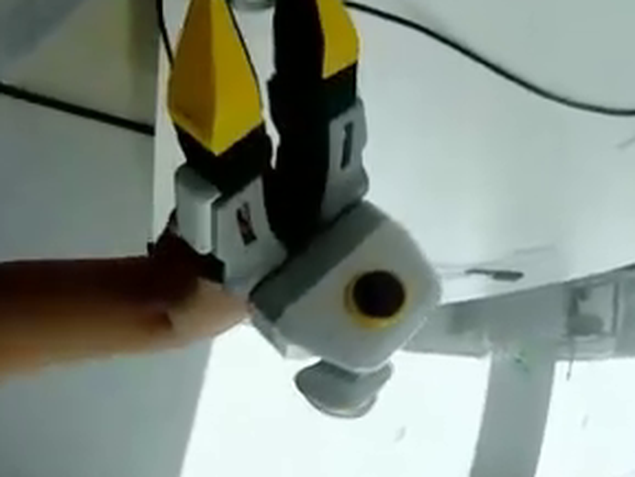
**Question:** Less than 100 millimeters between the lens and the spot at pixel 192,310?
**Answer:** nope

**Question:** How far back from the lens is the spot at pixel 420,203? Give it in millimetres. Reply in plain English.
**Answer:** Close to 802 millimeters.

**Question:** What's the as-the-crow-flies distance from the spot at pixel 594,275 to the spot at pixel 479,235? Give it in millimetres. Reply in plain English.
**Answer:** roughly 2608 millimeters

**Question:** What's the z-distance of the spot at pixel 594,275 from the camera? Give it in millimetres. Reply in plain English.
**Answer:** The camera is 2943 millimeters from the spot at pixel 594,275.

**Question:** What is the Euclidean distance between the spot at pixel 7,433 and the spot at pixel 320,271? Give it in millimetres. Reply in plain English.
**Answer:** Looks like 2321 millimeters.

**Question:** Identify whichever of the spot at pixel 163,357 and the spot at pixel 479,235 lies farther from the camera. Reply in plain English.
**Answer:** The spot at pixel 163,357.

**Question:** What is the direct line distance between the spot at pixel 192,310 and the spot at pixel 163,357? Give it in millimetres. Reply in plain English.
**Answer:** My estimate is 2047 millimeters.

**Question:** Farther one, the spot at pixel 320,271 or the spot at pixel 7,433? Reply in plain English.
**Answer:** The farther one is the spot at pixel 7,433.

